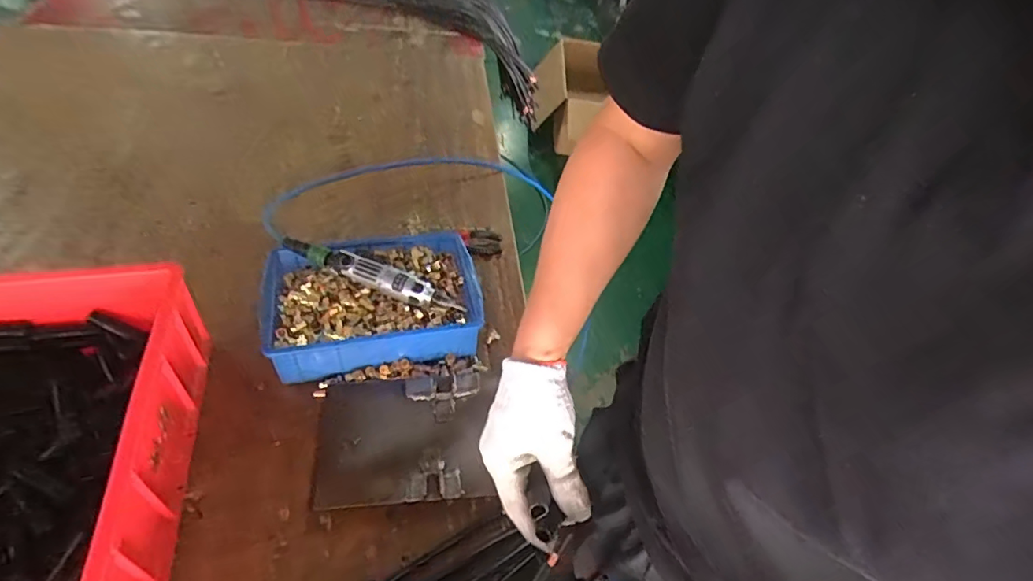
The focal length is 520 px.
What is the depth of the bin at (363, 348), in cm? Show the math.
Endpoints: (258, 319), (483, 295)
Physical span ≈ 33.7 cm
Apparent span = sqrt((483 - 258)^2 + (319 - 295)^2) = 226 px
Distance from the camera = focal length * physical span / apparent span = 520 * 33.7 / 226 = 77.5 cm
